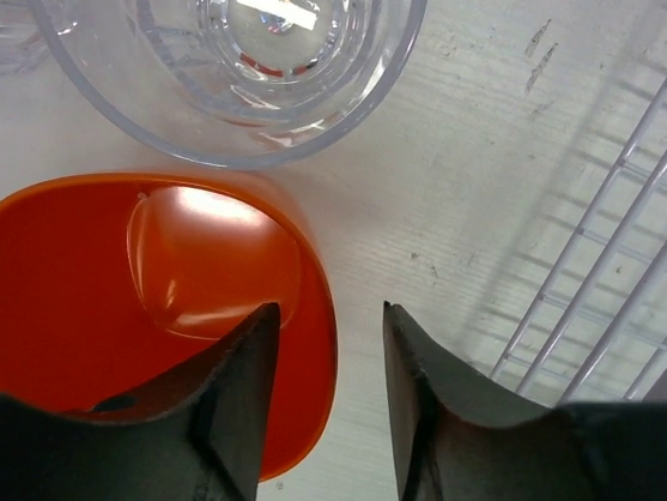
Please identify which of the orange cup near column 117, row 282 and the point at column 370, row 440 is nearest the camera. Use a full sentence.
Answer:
Measured from the camera, the closer of the orange cup near column 117, row 282 and the point at column 370, row 440 is the orange cup near column 117, row 282.
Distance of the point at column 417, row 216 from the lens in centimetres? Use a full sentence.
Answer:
The distance between the lens and the point at column 417, row 216 is 20.5 cm.
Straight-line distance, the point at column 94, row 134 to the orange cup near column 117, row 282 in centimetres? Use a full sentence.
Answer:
A string stretched from the point at column 94, row 134 to the orange cup near column 117, row 282 would measure 6.3 cm.
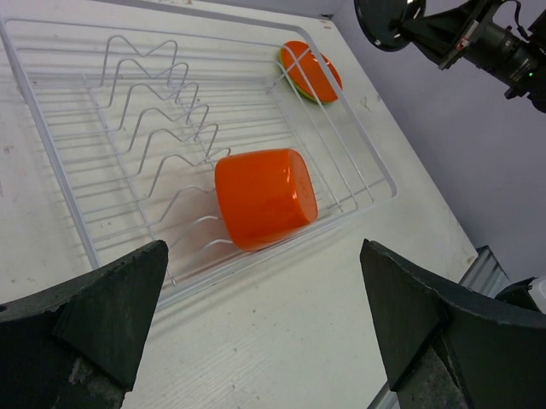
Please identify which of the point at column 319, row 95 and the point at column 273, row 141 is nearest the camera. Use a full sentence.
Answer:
Measured from the camera, the closer of the point at column 319, row 95 and the point at column 273, row 141 is the point at column 273, row 141.
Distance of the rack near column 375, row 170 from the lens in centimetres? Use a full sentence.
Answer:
The distance between the lens and the rack near column 375, row 170 is 69.2 cm.
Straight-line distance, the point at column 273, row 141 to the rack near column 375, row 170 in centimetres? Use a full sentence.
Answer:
A string stretched from the point at column 273, row 141 to the rack near column 375, row 170 would measure 25.7 cm.
